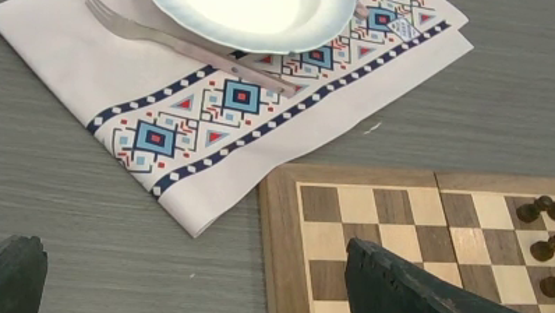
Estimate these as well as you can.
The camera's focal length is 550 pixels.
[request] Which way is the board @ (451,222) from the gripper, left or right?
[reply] right
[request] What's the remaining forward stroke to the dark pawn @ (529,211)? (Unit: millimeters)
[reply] about 177 mm
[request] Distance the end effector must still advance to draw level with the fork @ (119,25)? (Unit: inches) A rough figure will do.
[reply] about 13 in
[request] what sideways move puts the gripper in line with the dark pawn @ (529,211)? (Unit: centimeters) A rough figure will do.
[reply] 26 cm right
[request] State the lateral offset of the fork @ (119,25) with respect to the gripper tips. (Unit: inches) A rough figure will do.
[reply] 3 in left
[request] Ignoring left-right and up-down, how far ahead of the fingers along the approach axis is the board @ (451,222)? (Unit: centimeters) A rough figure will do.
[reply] about 17 cm
